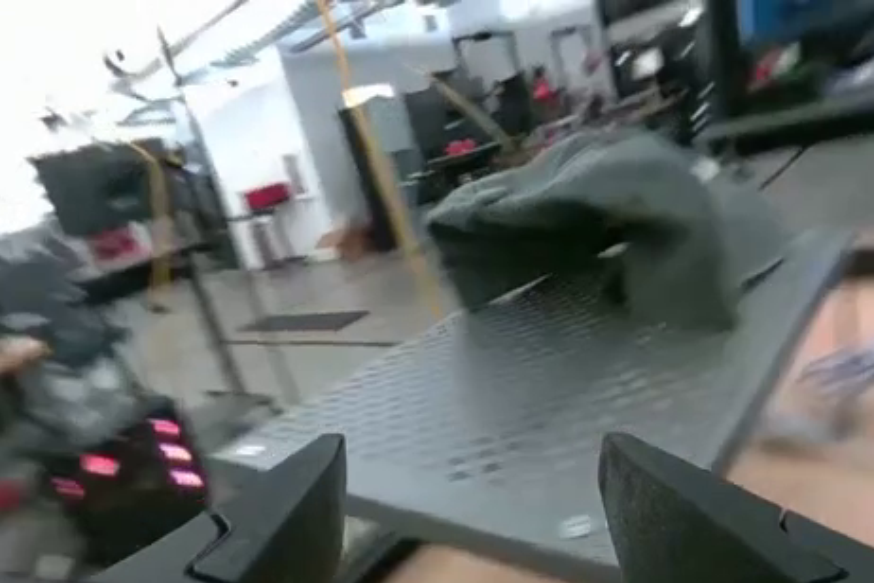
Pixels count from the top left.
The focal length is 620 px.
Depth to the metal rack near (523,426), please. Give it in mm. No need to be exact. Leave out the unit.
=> 241
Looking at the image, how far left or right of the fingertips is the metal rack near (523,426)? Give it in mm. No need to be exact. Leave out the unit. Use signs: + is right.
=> +32
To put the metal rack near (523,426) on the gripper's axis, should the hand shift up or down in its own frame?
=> down
